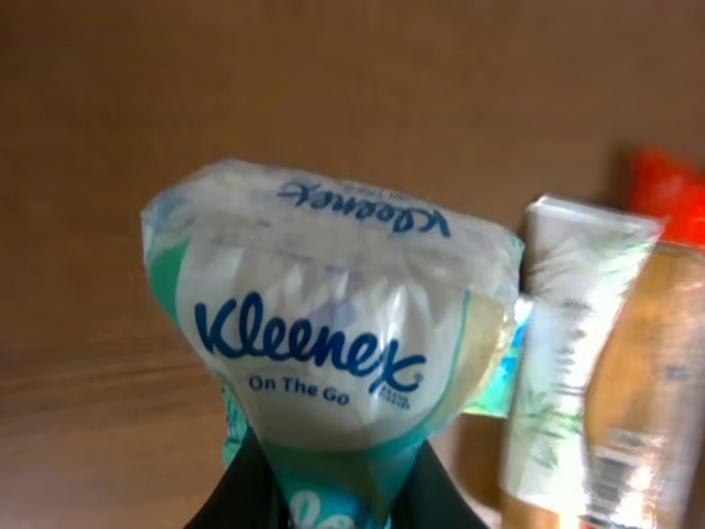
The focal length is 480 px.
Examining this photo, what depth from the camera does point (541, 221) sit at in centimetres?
31.5

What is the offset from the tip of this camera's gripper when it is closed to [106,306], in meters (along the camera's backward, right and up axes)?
(-0.162, -0.132, 0.011)

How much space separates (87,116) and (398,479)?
10.37 inches

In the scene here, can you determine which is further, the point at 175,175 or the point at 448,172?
the point at 448,172

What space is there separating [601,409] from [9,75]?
1.303 feet

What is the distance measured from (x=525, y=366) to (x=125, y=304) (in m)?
0.236

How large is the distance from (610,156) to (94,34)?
0.336m

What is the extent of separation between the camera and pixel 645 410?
30.7 centimetres

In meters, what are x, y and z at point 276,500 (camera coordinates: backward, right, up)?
(-0.075, -0.012, -0.037)

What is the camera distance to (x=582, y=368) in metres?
0.291

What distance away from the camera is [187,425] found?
0.882ft

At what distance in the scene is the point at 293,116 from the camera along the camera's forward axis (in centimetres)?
28.1

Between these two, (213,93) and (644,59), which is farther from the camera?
(644,59)

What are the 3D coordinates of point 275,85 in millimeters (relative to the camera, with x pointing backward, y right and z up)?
(-279, -45, 105)

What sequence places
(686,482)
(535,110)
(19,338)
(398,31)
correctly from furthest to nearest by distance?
(686,482) → (535,110) → (398,31) → (19,338)

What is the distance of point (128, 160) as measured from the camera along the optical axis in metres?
0.259

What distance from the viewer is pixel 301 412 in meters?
0.064

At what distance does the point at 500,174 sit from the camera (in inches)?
12.45

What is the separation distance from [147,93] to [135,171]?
0.044 meters

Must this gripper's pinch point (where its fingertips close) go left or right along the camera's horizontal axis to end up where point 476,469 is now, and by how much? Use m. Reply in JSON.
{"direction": "right", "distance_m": 0.085}

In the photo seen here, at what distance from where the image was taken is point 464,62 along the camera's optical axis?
30.9 centimetres

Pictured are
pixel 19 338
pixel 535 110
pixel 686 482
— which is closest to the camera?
pixel 19 338

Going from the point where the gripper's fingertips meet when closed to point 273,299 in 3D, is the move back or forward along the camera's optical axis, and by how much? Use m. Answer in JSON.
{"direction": "back", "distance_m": 0.030}

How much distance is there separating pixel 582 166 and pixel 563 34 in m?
0.091

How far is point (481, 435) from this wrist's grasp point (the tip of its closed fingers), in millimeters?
249

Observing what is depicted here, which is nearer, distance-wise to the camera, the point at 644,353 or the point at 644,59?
the point at 644,353

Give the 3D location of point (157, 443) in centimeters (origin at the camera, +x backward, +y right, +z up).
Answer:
(-26.5, -11.0, -10.1)
